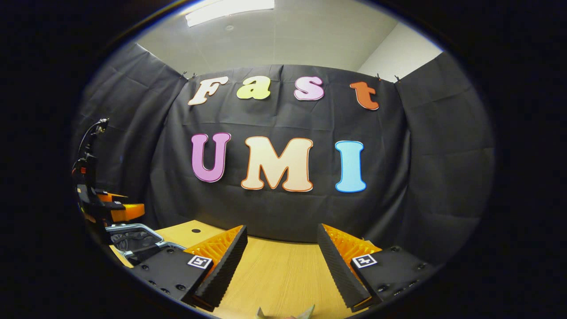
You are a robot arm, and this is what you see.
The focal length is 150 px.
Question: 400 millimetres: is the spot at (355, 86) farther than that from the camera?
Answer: Yes

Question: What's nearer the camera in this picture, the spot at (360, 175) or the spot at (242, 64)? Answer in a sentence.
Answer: Depth-wise, of the spot at (360, 175) and the spot at (242, 64), the nearer is the spot at (360, 175).

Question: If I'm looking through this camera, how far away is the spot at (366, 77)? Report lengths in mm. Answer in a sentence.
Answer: From where the picture was taken, the spot at (366, 77) is about 793 millimetres away.

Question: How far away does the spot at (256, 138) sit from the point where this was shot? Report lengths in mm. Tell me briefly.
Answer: The spot at (256, 138) sits 750 millimetres from the camera.

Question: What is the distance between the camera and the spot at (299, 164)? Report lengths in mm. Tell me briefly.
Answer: The depth at the spot at (299, 164) is 724 millimetres.

